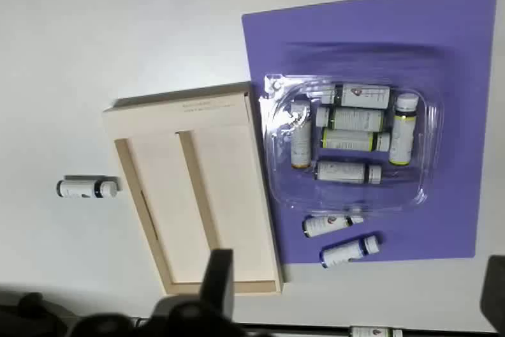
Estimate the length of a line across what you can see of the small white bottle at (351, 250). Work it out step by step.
Physical size ≈ 8.0 cm
Endpoints: (320, 260), (378, 242)
Size in the image = √((378 - 320)² + (260 - 242)²) = 61 px
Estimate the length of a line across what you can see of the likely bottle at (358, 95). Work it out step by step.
Physical size ≈ 7.0 cm
Endpoints: (325, 93), (389, 97)
Size in the image = √((389 - 325)² + (97 - 93)²) = 64 px
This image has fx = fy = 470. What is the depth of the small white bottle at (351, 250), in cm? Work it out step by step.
Depth = focal length × physical size / size in the image = 470 × 8.0 / 61 = 61.6 cm
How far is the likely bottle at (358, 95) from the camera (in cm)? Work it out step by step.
Depth = focal length × physical size / size in the image = 470 × 7.0 / 64 = 51.4 cm
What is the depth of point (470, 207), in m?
0.582
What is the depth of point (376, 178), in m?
0.564
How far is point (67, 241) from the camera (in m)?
0.707
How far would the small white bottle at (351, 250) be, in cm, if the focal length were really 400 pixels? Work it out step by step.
Depth = focal length × physical size / size in the image = 400 × 8.0 / 61 = 52.5 cm
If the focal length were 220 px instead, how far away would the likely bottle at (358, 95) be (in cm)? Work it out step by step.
Depth = focal length × physical size / size in the image = 220 × 7.0 / 64 = 24.1 cm
